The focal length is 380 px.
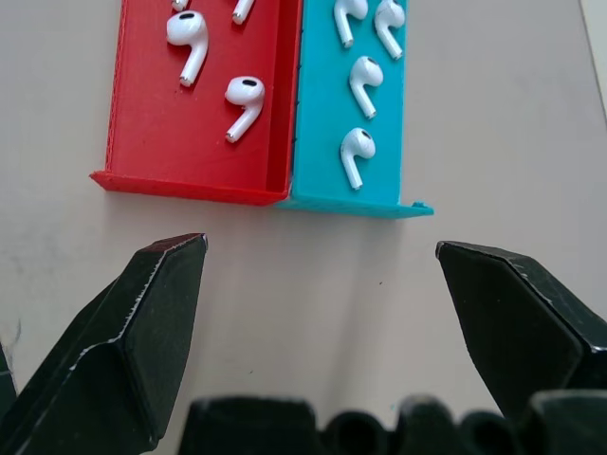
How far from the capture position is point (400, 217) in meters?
0.187

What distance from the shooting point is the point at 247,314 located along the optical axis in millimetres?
169

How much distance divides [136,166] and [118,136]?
14 millimetres

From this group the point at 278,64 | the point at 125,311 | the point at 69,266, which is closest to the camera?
the point at 125,311

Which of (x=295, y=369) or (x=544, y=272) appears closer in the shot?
(x=544, y=272)

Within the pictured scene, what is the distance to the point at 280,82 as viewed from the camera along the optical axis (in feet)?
0.551

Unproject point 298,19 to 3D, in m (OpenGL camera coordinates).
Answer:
(0.000, 0.088, -0.157)

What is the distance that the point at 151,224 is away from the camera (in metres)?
0.157

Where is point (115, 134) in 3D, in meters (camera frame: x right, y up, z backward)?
(-0.075, 0.038, -0.152)

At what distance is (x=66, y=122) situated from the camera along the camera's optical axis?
0.148 metres

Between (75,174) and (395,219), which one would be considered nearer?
(75,174)

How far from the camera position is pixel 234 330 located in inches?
6.54

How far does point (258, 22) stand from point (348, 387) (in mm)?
182

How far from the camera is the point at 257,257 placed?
0.565 feet

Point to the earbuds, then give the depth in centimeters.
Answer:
(246, 92), 16.3 centimeters

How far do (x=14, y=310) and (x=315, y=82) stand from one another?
160mm

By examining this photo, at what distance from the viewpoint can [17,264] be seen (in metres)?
0.139

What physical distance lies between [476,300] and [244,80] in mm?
131
